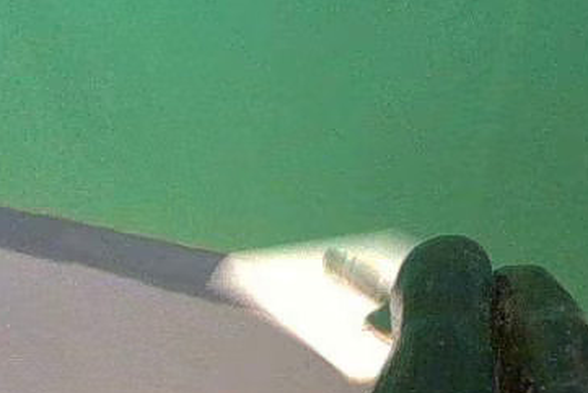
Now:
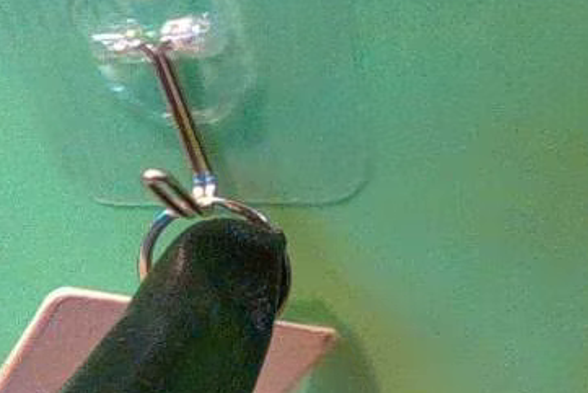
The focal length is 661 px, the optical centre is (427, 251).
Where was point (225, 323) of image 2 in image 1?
on the gripper
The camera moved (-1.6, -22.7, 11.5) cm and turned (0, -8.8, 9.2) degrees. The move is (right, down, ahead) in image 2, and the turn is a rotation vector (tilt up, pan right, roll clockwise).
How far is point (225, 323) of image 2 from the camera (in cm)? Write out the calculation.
Match in image 1: it moves with the camera, so can't triangulate
Depth ~ 8.0 cm
